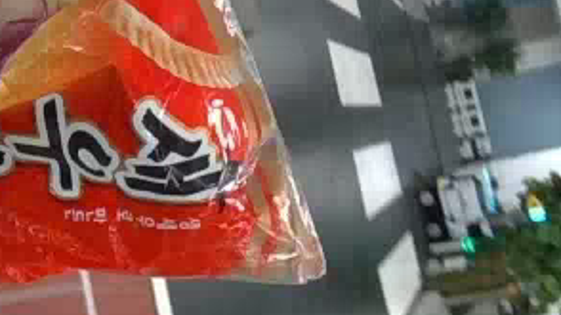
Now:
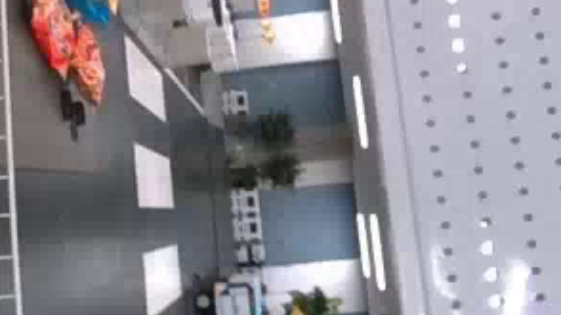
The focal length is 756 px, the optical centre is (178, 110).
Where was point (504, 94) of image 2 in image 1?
out of view
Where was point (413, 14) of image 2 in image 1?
out of view
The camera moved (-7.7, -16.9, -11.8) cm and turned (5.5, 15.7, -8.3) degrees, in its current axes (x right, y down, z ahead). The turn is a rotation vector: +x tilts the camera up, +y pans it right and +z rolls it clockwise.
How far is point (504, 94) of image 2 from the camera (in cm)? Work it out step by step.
Match in image 1: out of view, so can't triangulate
Depth by eye: about 46.7 cm
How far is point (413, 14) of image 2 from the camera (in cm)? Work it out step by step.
Match in image 1: out of view, so can't triangulate
Depth by eye: about 48.1 cm
